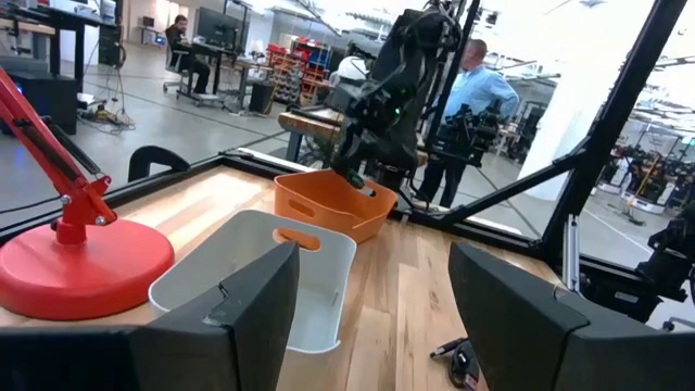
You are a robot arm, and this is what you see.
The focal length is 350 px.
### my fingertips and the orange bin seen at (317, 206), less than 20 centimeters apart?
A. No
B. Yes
A.

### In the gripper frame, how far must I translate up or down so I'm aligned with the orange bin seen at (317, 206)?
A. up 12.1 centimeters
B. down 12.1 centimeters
B.

